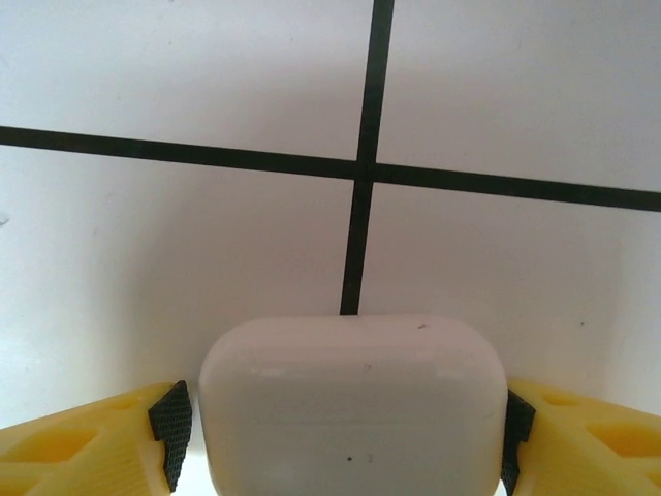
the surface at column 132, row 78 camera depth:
83 mm
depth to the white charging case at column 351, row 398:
73 mm
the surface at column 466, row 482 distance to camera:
76 mm
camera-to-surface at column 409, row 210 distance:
85 mm
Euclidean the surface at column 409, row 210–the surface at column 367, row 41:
34 mm
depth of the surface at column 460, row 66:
79 mm
